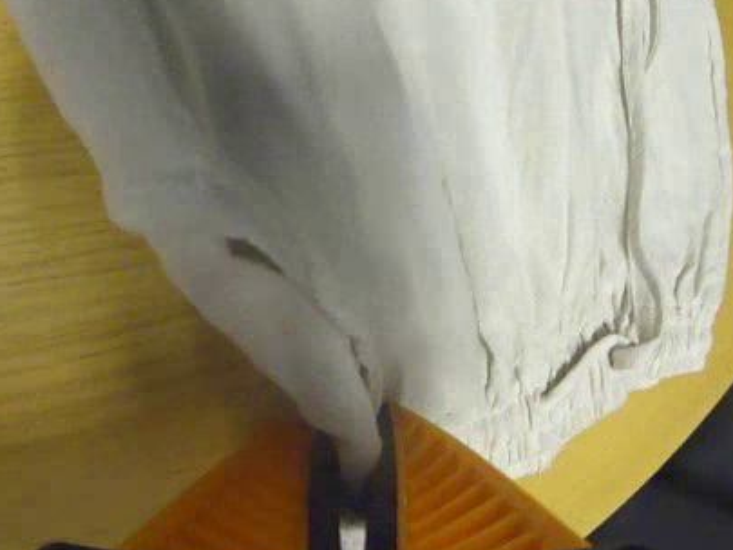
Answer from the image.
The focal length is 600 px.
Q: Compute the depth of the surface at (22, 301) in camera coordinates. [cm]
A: 9.5 centimeters
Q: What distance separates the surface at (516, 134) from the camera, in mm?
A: 155 millimeters
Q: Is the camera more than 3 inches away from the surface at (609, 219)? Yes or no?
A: Yes
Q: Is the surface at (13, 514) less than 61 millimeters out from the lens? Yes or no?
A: No
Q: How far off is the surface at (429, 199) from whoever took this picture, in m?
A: 0.139 meters
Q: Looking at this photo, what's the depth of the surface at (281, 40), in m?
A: 0.109 meters
